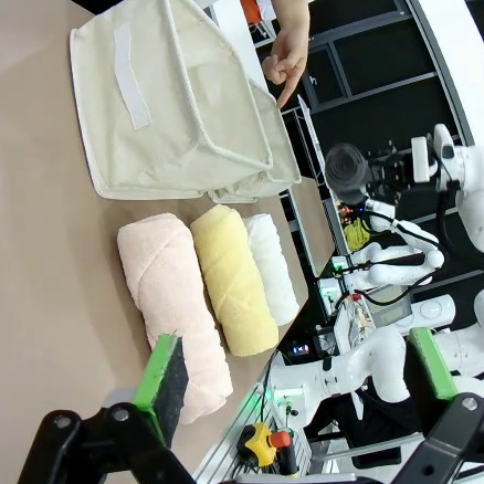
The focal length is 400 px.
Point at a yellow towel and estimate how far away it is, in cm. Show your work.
Position in the image: (230, 272)
Opposite edges: (210, 210), (256, 353)
Apparent size = sqrt((256 - 210)**2 + (353 - 210)**2) = 150 px
Actual size ~ 21.6 cm
Distance = focal length * actual size / apparent size = 400 * 21.6 / 150 = 57.6 cm
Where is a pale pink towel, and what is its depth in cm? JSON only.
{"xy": [156, 250], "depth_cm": 37.4}
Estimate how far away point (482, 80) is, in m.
3.604
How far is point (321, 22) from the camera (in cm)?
393.2
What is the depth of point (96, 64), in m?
0.379
